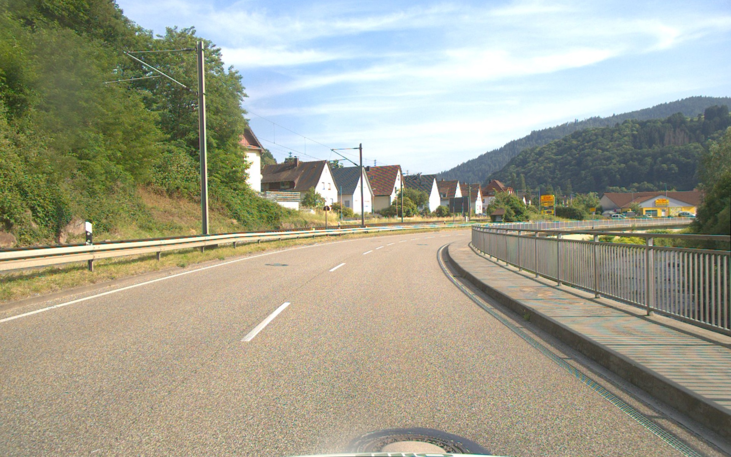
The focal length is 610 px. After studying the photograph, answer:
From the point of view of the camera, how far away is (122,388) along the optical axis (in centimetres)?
556

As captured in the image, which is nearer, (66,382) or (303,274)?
(66,382)

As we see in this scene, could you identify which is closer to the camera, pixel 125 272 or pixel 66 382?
pixel 66 382

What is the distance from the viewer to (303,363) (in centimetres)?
667

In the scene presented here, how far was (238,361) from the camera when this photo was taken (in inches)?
264

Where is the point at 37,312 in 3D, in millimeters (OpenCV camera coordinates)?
(-5319, 1338, 9797)

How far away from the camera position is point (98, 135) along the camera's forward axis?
1220 inches

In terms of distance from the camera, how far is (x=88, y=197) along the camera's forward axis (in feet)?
101

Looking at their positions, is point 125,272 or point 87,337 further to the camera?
point 125,272

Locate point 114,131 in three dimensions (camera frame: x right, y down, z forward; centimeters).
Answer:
(-1403, -487, 3359)

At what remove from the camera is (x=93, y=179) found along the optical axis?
103 feet

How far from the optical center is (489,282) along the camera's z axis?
14.8 m

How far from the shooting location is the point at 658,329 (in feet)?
26.0

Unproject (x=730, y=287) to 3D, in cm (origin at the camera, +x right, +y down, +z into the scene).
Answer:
(424, 71, 726)

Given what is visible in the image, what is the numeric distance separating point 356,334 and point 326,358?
1.52 m

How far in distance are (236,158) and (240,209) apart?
4012mm

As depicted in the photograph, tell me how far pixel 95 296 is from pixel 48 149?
19607 mm

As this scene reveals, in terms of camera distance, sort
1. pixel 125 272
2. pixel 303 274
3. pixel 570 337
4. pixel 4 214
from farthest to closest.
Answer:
pixel 4 214 > pixel 303 274 > pixel 125 272 > pixel 570 337

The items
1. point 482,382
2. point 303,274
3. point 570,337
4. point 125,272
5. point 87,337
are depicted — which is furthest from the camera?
point 303,274

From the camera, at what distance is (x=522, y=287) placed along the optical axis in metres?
13.4

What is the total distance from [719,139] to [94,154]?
237 feet

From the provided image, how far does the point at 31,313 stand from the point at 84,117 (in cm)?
2398

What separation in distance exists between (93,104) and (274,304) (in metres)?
24.3
